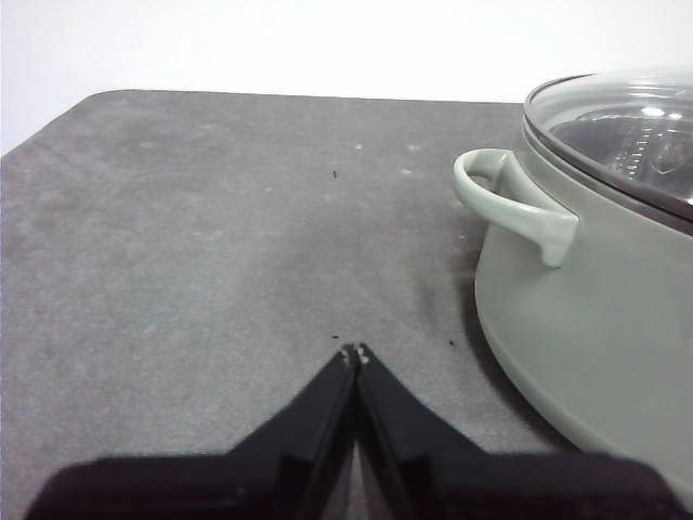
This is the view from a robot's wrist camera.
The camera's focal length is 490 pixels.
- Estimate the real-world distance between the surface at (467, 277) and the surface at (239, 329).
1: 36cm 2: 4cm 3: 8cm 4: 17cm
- 4
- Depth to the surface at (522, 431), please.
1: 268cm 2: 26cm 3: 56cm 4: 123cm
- 2
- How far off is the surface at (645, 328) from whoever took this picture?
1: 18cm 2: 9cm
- 1
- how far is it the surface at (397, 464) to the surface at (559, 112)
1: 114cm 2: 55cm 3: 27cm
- 3
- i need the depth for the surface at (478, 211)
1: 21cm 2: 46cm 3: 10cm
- 1
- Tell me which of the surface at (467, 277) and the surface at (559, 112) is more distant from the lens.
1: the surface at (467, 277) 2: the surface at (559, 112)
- 1
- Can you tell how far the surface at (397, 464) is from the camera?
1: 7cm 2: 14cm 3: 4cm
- 1
